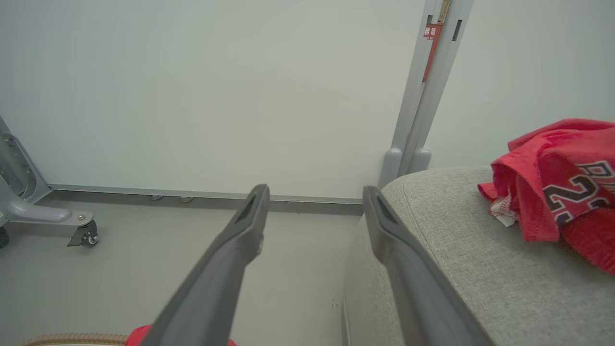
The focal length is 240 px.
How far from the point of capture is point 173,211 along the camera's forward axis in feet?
2.30

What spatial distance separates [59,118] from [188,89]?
350 mm

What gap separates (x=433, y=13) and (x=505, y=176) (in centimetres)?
39.3

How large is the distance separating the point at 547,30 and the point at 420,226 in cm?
51.5

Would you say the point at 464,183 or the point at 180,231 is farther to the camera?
the point at 180,231

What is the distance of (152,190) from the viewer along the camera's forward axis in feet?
2.12

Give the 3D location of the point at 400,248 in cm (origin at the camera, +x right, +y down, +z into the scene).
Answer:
(3.0, 1.9, 7.5)

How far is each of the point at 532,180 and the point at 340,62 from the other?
0.41 metres

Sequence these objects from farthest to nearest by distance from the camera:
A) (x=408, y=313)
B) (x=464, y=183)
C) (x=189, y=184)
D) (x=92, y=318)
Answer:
1. (x=189, y=184)
2. (x=92, y=318)
3. (x=464, y=183)
4. (x=408, y=313)

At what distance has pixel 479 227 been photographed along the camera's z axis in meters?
0.20

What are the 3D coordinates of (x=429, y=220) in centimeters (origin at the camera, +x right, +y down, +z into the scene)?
(11.9, 3.0, 22.8)

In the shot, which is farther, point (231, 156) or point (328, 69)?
point (231, 156)

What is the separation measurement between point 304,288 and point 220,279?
492 mm

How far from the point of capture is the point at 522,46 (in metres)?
0.43

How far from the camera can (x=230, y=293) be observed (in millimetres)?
70

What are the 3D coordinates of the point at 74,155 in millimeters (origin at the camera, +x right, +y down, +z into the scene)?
(-620, -90, 587)

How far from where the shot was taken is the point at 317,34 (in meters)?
0.43

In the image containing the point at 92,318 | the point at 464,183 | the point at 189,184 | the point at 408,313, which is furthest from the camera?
the point at 189,184

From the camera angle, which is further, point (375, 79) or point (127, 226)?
point (127, 226)

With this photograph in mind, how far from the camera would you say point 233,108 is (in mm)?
515

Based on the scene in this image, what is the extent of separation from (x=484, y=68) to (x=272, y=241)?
2.021ft

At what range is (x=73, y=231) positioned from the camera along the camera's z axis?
57.8 centimetres

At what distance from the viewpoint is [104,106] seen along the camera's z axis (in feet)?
1.69
